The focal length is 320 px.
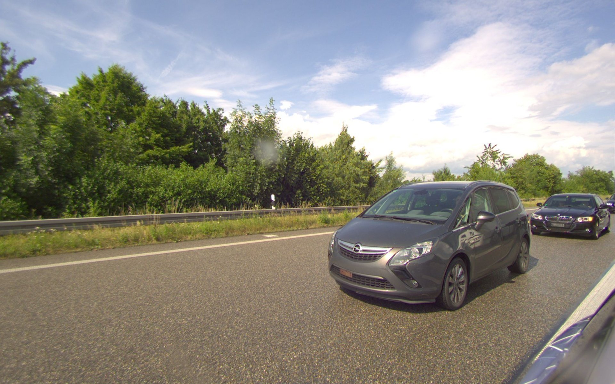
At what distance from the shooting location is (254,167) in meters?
15.4

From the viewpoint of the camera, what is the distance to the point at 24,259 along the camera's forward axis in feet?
22.5

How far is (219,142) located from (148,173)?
10040 mm

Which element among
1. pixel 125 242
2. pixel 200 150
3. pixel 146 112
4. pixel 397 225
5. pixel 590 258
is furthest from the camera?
pixel 200 150

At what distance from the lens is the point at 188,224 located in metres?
10.3

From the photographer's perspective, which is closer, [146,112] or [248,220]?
[248,220]

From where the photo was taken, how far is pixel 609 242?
901 cm

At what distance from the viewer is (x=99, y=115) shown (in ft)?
53.9

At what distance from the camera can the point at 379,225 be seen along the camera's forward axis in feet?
14.2

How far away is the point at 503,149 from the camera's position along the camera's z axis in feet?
160

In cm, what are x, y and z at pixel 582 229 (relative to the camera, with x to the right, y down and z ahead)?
(868, 123, 990)

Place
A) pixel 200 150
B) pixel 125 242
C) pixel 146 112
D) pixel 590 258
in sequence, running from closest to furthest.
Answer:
pixel 590 258, pixel 125 242, pixel 146 112, pixel 200 150

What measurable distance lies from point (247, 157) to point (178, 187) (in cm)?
368

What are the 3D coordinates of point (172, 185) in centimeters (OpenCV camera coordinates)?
(-508, -10, 1232)

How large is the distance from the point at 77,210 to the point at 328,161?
16629mm

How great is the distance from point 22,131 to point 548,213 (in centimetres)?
1714

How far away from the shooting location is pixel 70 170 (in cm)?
1084

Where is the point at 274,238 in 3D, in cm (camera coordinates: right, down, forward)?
(-90, 148, 980)

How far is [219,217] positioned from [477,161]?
50.3 meters

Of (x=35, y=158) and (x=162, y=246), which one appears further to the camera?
(x=35, y=158)

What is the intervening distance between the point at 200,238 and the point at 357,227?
6.65m

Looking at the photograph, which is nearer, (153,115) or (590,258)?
(590,258)

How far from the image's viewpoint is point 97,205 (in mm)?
10954
